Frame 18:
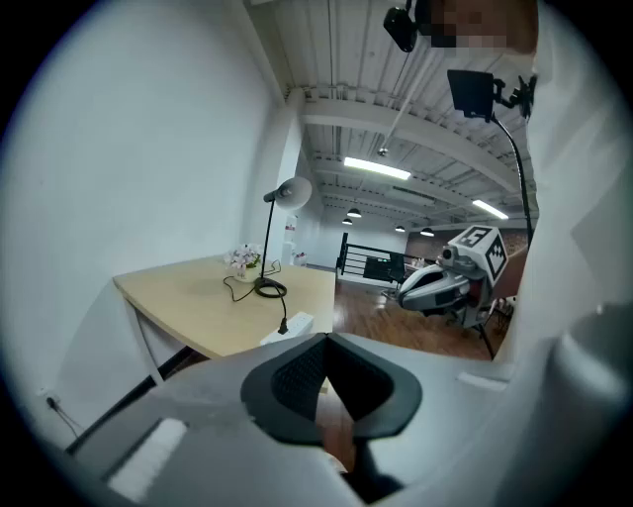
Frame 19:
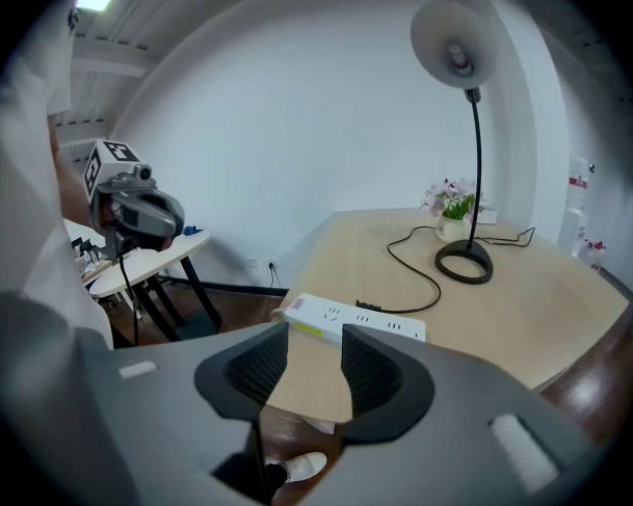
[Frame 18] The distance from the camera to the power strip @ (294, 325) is 39 cm.
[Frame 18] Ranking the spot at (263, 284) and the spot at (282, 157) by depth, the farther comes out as the spot at (282, 157).
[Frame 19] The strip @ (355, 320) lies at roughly 20 cm from the camera.
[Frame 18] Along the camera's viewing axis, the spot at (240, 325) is 39 cm out.
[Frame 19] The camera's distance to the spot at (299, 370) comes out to 17 cm.
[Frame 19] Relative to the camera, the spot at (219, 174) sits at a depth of 100 cm.
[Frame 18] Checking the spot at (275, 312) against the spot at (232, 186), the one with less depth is the spot at (275, 312).
